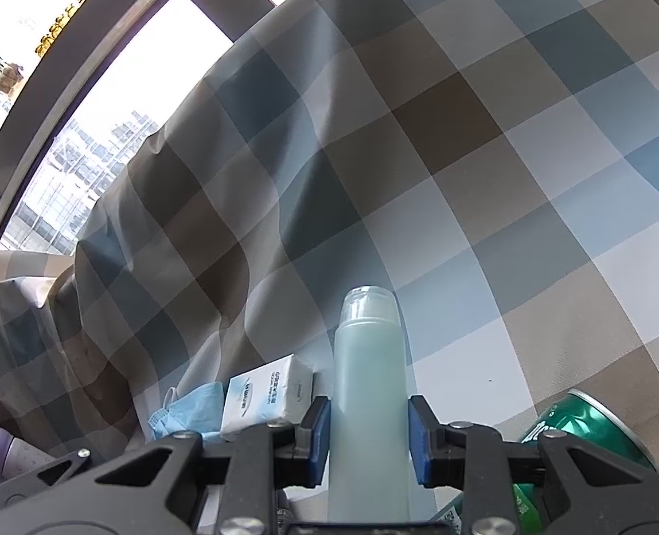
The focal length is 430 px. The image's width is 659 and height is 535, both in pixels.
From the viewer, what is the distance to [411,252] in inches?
11.79

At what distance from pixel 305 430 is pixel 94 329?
438 millimetres

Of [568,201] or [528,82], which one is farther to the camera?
[528,82]

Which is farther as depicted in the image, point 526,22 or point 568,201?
point 526,22

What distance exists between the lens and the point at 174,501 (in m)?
0.070

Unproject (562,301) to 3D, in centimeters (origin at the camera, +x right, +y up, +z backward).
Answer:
(12.4, -1.7, -20.5)

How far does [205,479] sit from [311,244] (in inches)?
9.56

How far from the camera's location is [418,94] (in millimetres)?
302

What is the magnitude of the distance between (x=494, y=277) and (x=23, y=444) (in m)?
0.573

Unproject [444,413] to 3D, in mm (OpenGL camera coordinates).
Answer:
(61, -78, -216)

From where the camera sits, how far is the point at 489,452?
0.084m

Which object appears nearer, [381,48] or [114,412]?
[381,48]

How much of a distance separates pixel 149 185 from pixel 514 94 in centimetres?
33.4

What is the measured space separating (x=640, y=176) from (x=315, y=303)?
249mm

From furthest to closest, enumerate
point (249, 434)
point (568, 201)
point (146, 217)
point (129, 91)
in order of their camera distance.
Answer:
point (129, 91) > point (146, 217) > point (568, 201) > point (249, 434)

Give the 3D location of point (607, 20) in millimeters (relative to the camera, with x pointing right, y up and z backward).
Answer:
(206, 199, -240)

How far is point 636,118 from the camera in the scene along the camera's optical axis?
0.742 ft

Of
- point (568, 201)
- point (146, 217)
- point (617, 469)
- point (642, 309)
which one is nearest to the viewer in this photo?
point (617, 469)

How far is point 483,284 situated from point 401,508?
0.170 metres

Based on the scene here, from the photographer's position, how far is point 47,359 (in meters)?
0.469

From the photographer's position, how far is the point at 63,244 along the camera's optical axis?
69.1cm

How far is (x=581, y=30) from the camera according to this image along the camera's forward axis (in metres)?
0.250

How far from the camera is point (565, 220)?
235 mm
